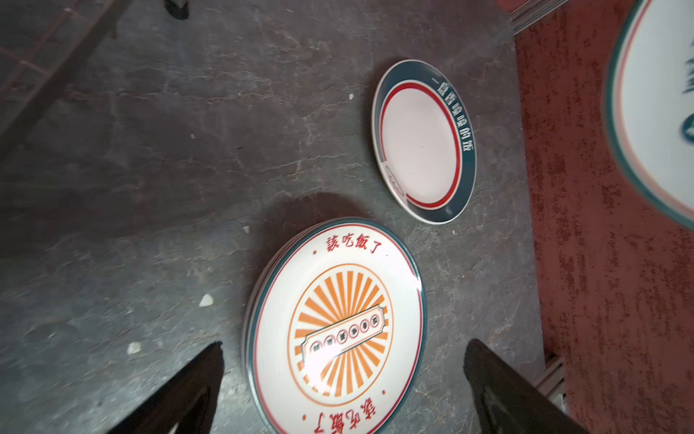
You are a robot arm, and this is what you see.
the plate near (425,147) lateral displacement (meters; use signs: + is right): 0.12
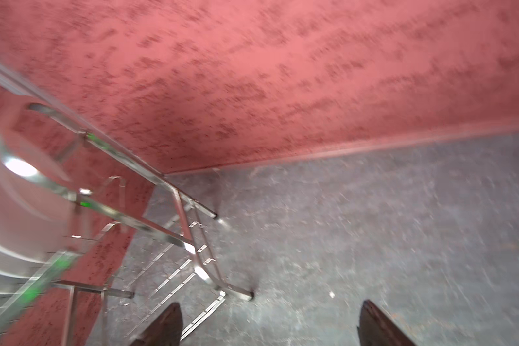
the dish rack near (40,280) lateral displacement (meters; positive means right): -0.21
